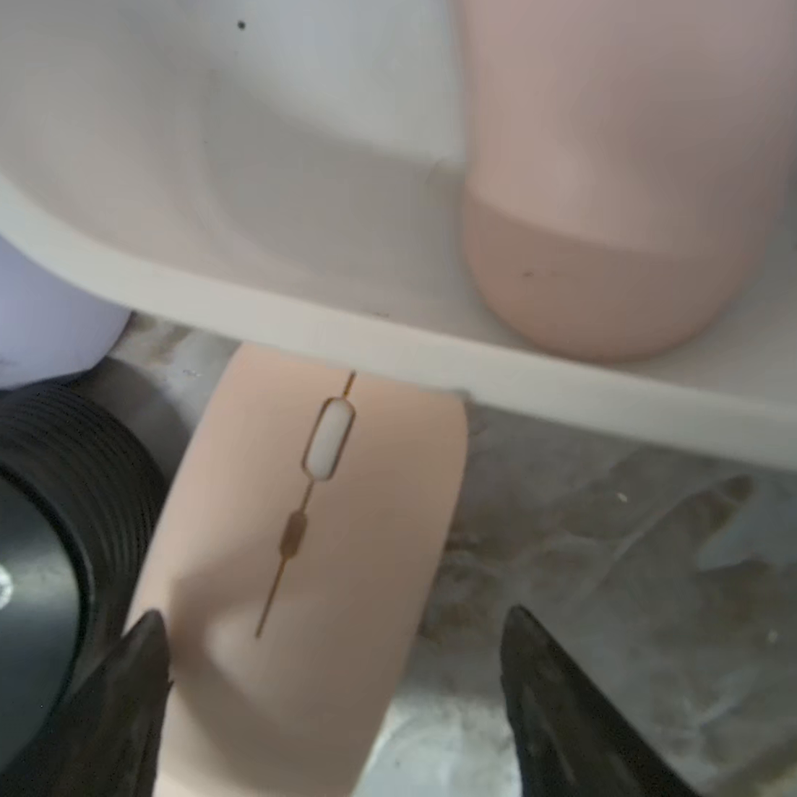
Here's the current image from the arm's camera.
How far are the gripper fingertips from the pink mouse @ x=300, y=568?
Answer:
16 millimeters.
